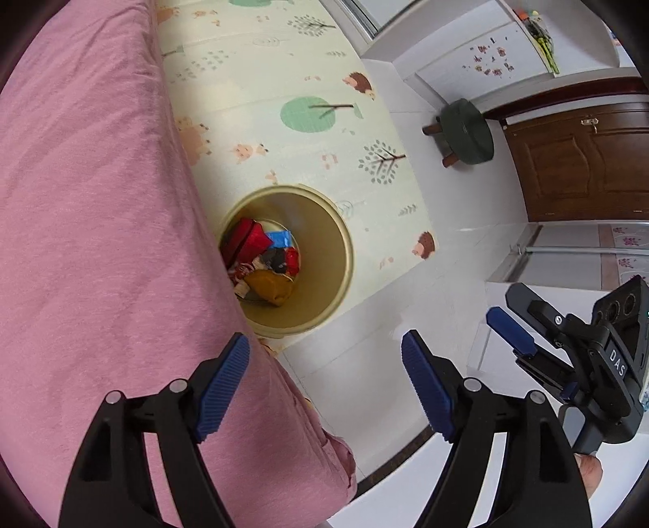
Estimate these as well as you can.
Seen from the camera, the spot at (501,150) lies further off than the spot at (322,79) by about 72.7 cm.
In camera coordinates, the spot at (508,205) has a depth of 148.7 cm.
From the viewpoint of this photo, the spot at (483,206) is 127.6 cm away.
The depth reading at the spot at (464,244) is 116.7 cm.
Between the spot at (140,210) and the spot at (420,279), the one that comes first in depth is the spot at (140,210).
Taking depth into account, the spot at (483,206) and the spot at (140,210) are 162.7 cm apart.
